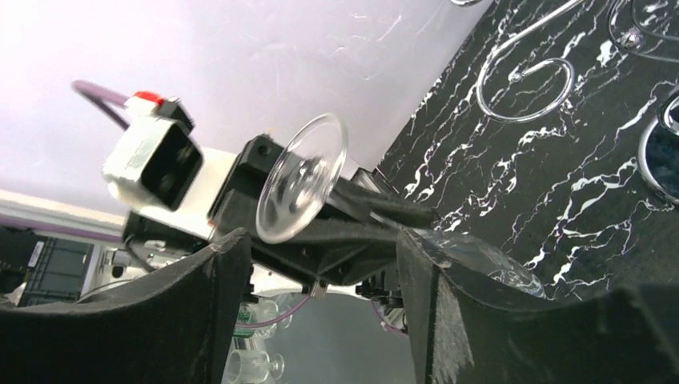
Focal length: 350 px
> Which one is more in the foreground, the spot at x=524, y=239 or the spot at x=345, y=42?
The spot at x=524, y=239.
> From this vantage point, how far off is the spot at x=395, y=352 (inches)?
22.9 inches.
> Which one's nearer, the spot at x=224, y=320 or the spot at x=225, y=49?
The spot at x=224, y=320.
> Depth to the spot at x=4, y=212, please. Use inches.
21.4 inches.
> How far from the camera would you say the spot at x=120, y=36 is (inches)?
19.3 inches.
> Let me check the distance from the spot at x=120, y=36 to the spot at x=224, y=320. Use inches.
21.3 inches.
